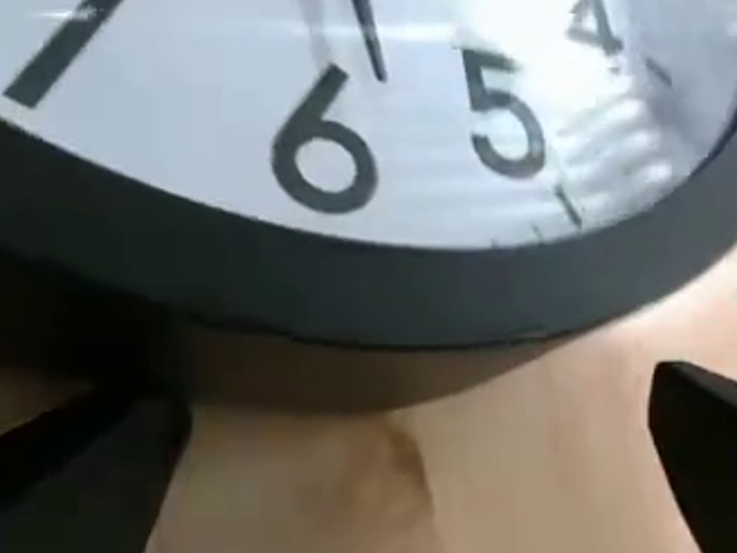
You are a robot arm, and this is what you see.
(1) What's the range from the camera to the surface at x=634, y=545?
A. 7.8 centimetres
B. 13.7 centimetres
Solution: B
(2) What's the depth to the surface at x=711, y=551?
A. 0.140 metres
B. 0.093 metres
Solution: B
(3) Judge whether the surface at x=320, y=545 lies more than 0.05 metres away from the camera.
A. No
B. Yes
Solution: B
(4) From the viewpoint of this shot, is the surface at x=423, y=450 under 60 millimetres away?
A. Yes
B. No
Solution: B
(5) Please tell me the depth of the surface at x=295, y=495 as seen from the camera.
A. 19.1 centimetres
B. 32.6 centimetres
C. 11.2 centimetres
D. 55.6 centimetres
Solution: C
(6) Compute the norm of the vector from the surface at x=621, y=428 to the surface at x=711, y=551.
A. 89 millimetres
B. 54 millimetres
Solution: B
